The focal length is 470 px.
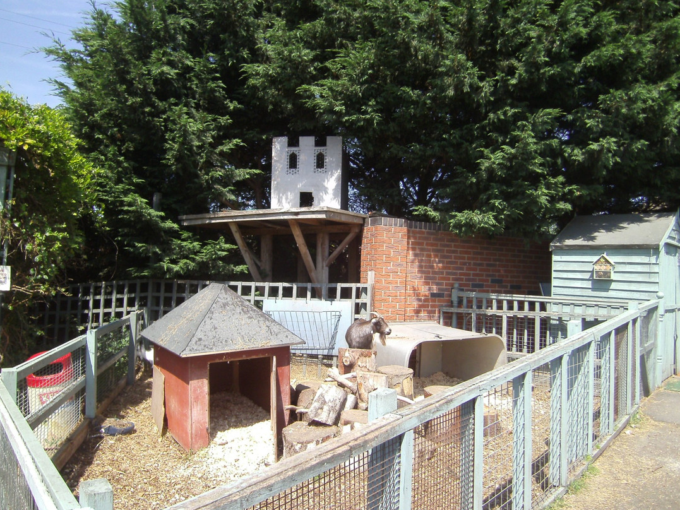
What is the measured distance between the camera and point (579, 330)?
4.11m

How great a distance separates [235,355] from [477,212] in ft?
13.1

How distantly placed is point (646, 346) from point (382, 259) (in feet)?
11.3

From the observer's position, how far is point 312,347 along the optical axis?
7168mm

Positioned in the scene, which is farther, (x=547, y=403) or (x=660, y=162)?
(x=660, y=162)

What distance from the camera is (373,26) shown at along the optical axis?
7.64 meters

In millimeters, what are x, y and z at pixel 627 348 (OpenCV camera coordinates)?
(2760, 899, 4549)

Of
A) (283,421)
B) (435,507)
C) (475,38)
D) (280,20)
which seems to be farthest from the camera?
(280,20)

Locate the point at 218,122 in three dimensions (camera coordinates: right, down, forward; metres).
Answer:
(-2.11, -2.30, 8.24)

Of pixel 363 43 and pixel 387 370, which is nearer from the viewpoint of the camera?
pixel 387 370

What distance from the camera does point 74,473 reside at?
159 inches

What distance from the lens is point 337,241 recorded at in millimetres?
11219

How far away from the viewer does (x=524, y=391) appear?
2.87 meters

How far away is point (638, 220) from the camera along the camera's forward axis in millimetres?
6751

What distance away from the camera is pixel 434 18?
6562 millimetres

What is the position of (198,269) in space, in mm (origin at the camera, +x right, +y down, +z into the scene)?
(-2347, 236, 7885)

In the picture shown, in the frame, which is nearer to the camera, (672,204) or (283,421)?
(283,421)

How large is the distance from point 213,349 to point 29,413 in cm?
151

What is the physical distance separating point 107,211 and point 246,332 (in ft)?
14.7

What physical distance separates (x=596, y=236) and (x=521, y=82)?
2398 millimetres

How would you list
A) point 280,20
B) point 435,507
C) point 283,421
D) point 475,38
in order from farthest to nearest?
point 280,20 > point 475,38 > point 283,421 > point 435,507

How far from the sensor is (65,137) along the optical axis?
585 centimetres

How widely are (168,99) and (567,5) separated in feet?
20.5
